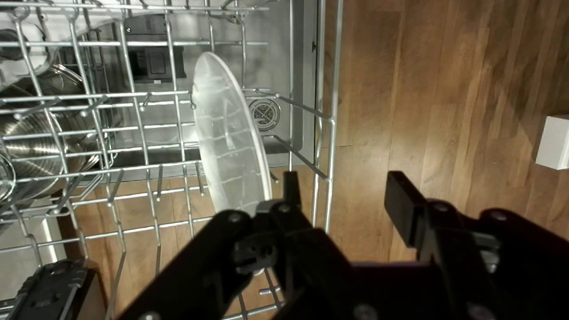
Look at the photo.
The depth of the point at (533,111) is 128.5cm.
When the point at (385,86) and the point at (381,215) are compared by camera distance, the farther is the point at (381,215).
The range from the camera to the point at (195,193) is 103.7cm.
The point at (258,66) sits 70.8cm from the camera.
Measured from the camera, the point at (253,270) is 11.9cm away.
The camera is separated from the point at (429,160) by 122.8cm.
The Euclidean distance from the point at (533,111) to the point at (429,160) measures 47.8cm.
